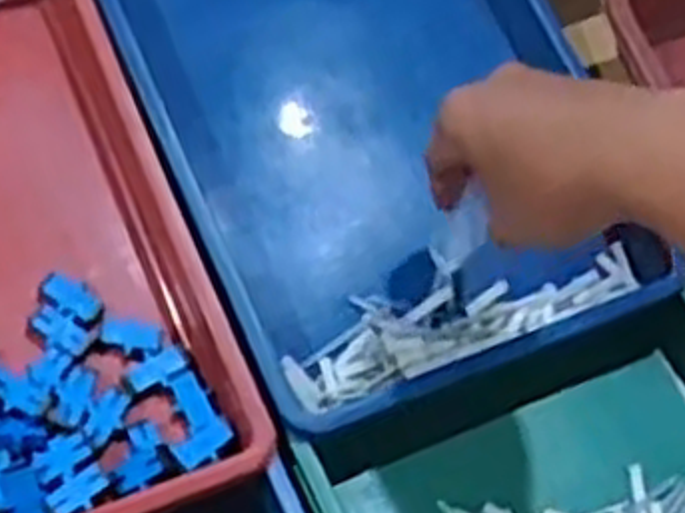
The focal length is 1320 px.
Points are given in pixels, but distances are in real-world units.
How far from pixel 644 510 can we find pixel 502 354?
10.6cm

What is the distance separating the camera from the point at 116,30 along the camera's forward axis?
2.225 feet

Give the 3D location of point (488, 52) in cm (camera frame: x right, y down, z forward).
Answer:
(8.2, -11.5, 74.7)

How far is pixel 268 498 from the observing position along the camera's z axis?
613mm

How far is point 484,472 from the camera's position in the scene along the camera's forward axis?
65.7cm

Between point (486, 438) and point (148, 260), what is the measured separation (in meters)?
0.191

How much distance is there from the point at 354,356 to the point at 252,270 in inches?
2.77

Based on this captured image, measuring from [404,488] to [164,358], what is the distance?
0.134 meters

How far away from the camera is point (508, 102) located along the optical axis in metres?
0.544

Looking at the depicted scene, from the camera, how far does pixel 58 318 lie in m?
0.645

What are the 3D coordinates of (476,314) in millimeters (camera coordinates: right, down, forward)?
(69, 30, 684)

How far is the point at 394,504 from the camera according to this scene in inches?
25.34

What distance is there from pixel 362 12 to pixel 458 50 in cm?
5.8

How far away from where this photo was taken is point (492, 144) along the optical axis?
534 millimetres

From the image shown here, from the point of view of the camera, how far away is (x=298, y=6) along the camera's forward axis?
2.445 feet

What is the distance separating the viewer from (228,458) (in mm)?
621

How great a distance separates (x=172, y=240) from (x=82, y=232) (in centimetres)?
5.4

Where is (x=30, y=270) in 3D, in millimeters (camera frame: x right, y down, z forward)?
(-157, 7, 669)
